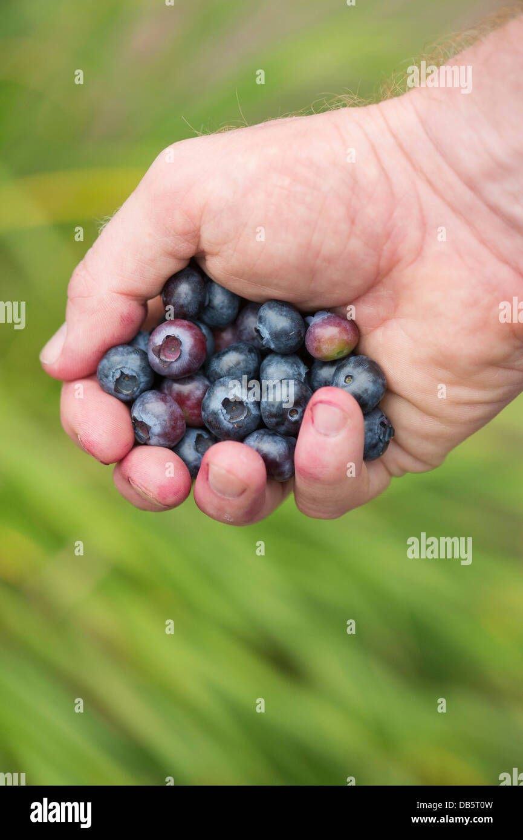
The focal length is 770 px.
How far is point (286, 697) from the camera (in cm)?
26.9
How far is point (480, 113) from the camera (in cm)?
21.4
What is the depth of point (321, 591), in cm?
27.9
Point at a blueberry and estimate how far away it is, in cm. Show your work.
Location: (228, 411)
Endpoints: (208, 389), (249, 433)
Size in pixels = √((249 - 208)² + (433 - 389)²) = 60 px
Physical size ≈ 1.6 cm
Distance = focal length · physical size / size in pixels = 770 · 1.6 / 60 = 20.5 cm
